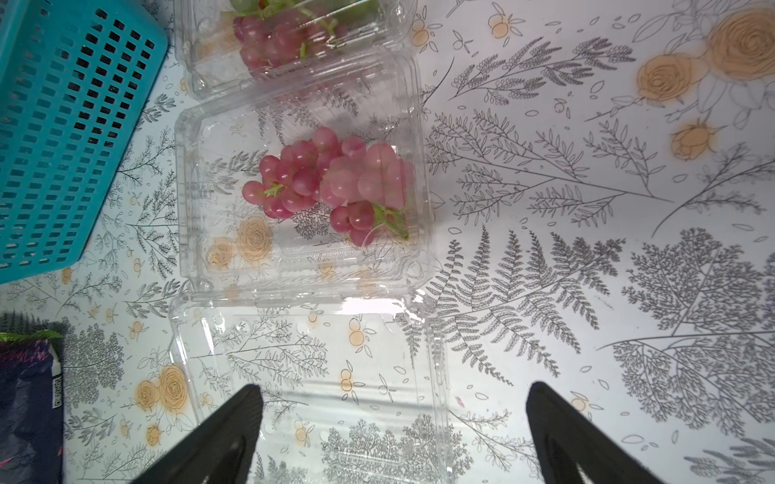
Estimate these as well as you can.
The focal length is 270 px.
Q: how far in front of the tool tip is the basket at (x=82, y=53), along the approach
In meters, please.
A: Around 0.218 m to go.
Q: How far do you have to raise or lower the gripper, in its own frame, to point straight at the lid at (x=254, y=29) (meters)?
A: You'd move 0.131 m up.
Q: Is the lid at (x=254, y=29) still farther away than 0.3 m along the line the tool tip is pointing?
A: Nope.
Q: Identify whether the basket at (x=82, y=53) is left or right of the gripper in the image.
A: Left!
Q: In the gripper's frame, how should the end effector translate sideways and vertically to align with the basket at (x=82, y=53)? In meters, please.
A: It's 0.273 m left and 0.121 m up.
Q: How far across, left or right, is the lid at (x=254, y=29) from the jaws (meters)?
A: Roughly 0.103 m left.
